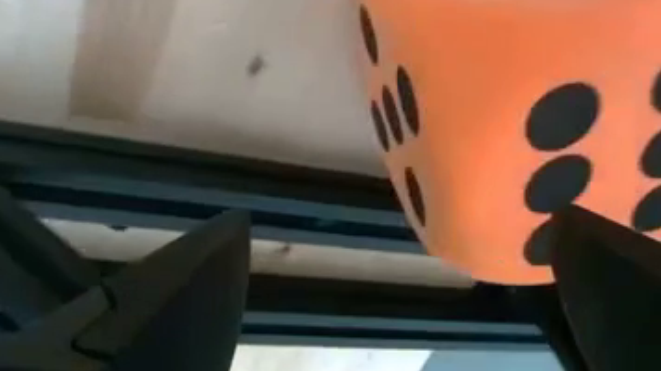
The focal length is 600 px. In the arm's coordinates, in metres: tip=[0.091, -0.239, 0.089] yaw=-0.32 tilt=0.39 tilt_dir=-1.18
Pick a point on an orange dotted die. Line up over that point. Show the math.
Orange dotted die: pixel (563, 43)
Going straight down, the gripper lands at: (302, 17)
Offset right in the picture ≈ 0.040 m
Offset up in the picture ≈ 0.022 m, after correcting for the viewing angle (in raw pixels, the point is below the landing spot)
Picture right, in the arm's axes = (cos(yaw), sin(yaw)) = (cos(-0.32), sin(-0.32)) = (0.949, -0.315)
Picture up, in the arm's axes = (-sin(yaw), cos(yaw)) = (0.315, 0.949)
Move = offset right × picture right + offset up × picture up = 0.040 × (0.949, -0.315) + 0.022 × (0.315, 0.949) = (0.045, 0.008) m
Target = tip + move = (0.091, -0.239) + (0.045, 0.008) = (0.136, -0.231) m
Length of the move = √(0.045² + 0.008²) = 0.046 m
Lined up before the move (within 0.02 m)? 0.046 ≥ 0.02, so no
